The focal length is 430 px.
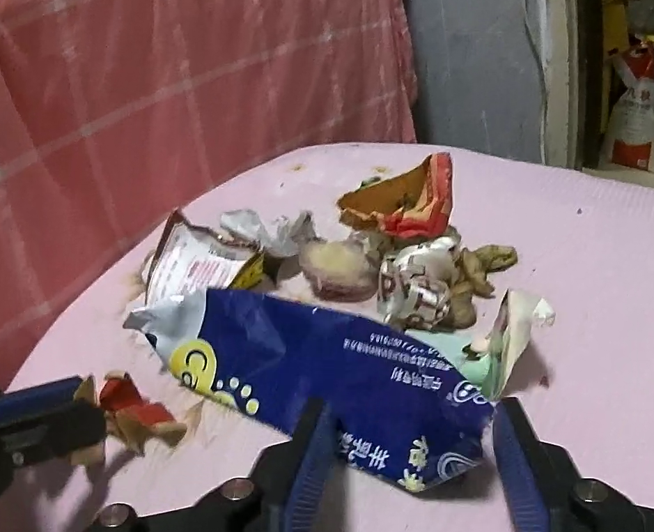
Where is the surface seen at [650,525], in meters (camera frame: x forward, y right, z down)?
(0.053, 0.059, 0.050)

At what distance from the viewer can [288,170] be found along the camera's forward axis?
335 mm

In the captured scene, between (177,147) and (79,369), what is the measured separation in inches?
8.96

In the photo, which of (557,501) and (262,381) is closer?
(557,501)

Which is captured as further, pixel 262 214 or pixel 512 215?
pixel 262 214

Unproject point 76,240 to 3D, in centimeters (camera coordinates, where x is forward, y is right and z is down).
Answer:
(30.3, -20.4, -2.4)

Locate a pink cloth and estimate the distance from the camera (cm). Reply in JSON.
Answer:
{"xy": [133, 63], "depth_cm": 30.2}

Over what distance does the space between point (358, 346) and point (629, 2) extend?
1.645 metres

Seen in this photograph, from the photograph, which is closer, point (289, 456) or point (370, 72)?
point (289, 456)

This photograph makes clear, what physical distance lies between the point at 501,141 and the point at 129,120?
589 mm

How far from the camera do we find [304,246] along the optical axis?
21.8cm

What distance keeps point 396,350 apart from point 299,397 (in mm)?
38

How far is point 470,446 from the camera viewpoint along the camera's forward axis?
0.315 feet

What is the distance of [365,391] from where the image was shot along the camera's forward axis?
4.64 inches

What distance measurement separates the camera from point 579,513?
6.0 centimetres

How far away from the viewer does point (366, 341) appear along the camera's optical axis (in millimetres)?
124

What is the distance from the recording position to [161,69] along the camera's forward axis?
0.325 meters

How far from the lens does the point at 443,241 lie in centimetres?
17.6
